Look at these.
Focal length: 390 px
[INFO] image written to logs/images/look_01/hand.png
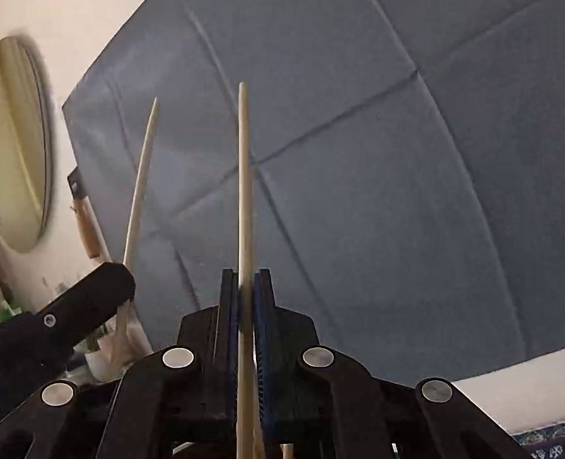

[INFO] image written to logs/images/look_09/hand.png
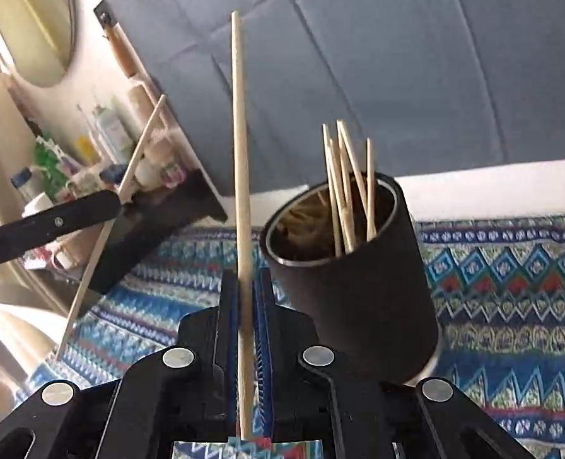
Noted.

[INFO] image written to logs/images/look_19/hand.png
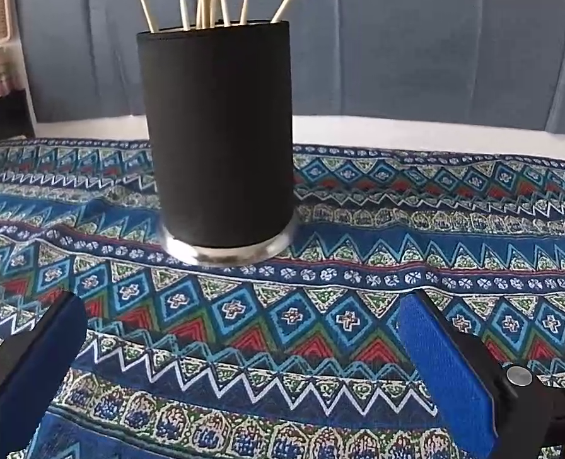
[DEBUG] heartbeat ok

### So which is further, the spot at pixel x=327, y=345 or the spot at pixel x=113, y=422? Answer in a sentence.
When the spot at pixel x=327, y=345 and the spot at pixel x=113, y=422 are compared by camera distance, the farther is the spot at pixel x=327, y=345.

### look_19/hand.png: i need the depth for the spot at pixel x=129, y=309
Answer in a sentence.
The depth of the spot at pixel x=129, y=309 is 0.236 meters.

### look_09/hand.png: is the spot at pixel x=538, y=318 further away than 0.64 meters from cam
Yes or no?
no

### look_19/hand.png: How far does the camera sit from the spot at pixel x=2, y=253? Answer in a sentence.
Along the camera's viewing axis, the spot at pixel x=2, y=253 is 0.278 meters out.

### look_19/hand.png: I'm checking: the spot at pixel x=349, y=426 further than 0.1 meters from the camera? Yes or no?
yes

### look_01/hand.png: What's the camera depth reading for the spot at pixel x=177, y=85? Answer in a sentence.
The distance between the lens and the spot at pixel x=177, y=85 is 0.474 meters.

